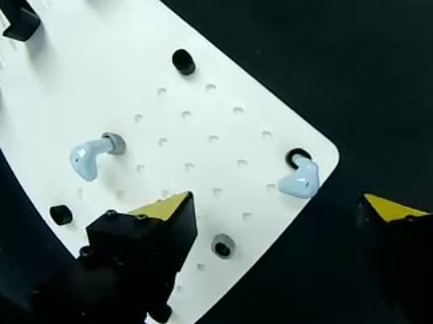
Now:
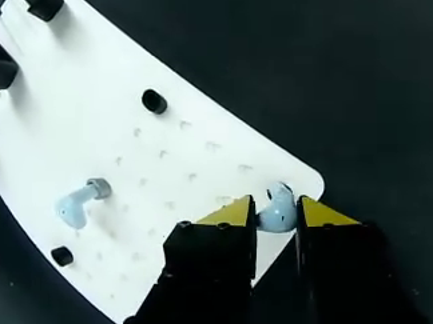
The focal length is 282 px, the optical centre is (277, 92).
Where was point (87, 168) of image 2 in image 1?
[103, 123]
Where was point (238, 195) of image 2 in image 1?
[257, 160]
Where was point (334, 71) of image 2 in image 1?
[354, 54]
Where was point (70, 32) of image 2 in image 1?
out of view
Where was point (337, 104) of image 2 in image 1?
[355, 84]
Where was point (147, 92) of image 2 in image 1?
[178, 52]
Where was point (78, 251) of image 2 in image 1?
[78, 210]
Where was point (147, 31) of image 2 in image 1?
out of view
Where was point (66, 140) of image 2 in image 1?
[83, 96]
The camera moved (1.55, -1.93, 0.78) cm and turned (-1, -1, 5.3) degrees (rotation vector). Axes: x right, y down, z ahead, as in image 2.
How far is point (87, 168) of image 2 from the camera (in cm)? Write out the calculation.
Same point in image 1: (103, 123)
Lens distortion: too large to triangulate
Estimated depth ≈ 13.4 cm
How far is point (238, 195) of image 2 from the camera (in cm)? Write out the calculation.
Same point in image 1: (257, 160)
Lens distortion: too large to triangulate
Estimated depth ≈ 13.8 cm
